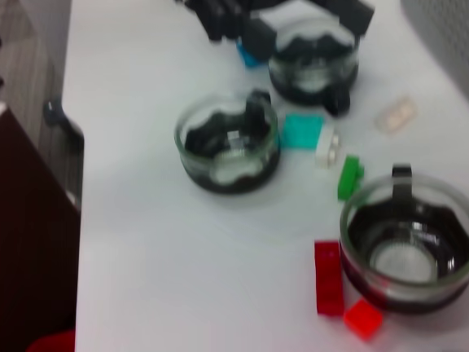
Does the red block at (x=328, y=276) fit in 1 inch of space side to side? Yes.
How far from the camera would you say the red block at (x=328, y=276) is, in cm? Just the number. 30.5
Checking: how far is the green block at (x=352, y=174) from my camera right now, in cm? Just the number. 35.2
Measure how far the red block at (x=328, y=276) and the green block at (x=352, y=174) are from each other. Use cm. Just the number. 8.1
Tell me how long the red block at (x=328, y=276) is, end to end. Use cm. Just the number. 4.6
